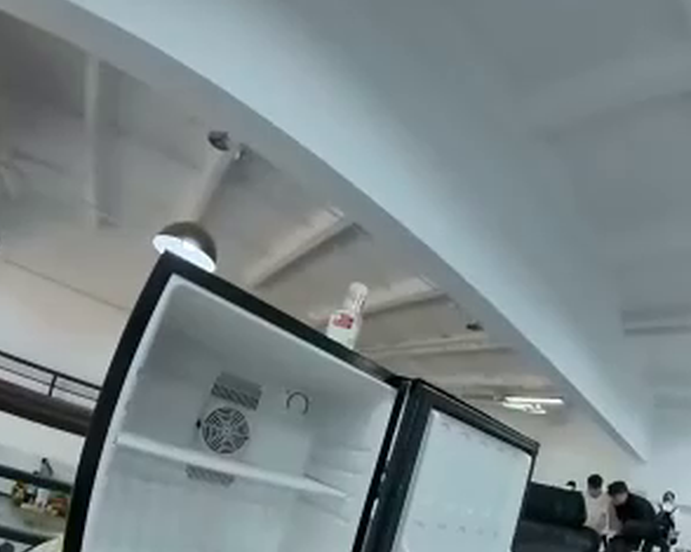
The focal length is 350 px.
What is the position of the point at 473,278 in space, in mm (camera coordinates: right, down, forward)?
(732, -12, 2032)

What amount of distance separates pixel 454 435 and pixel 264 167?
3.73 meters

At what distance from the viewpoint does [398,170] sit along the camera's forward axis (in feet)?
6.14

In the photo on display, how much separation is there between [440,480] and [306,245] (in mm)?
4221

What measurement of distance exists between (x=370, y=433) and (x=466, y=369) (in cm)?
480.9

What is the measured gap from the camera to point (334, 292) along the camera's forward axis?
5.45 m

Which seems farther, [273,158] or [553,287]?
[553,287]

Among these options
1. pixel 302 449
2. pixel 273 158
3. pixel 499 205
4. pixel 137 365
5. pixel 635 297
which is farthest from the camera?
pixel 635 297

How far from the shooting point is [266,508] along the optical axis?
599mm

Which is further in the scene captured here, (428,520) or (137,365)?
(428,520)

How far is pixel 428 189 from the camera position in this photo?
1.97 metres

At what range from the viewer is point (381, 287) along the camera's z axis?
4.90 m

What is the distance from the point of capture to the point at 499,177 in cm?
241.7

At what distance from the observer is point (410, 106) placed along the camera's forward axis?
2046mm

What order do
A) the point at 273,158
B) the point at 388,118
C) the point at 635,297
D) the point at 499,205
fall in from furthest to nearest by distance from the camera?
the point at 635,297
the point at 499,205
the point at 388,118
the point at 273,158

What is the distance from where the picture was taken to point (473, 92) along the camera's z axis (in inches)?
97.61

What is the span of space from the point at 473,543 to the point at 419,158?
6.176 feet

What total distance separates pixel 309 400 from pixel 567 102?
9.105ft

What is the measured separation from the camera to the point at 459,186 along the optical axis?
2140 millimetres

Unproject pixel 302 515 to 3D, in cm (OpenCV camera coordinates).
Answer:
(-10.8, 43.9, 58.5)

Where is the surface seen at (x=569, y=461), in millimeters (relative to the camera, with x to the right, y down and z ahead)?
(3317, 2638, 4066)

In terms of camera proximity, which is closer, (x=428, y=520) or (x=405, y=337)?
(x=428, y=520)

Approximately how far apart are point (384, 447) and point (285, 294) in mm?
5417
